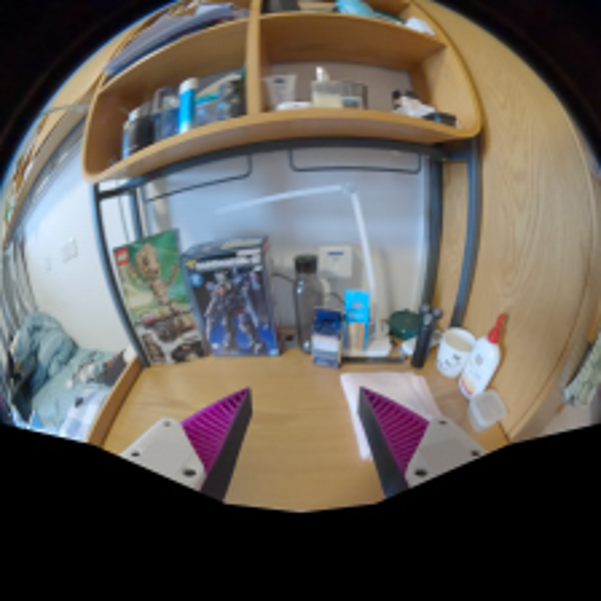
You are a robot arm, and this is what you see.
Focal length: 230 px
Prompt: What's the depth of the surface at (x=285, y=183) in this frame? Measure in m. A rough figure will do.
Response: 0.58 meters.

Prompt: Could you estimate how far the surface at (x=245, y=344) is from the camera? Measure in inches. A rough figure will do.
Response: 24 inches.

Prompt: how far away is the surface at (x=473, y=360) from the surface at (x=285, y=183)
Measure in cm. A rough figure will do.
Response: 63 centimeters.

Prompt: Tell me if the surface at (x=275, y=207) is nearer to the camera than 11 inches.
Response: No.

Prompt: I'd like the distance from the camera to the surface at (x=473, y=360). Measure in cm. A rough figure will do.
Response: 38 centimeters.

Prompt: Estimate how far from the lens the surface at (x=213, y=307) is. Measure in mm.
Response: 539 millimeters.

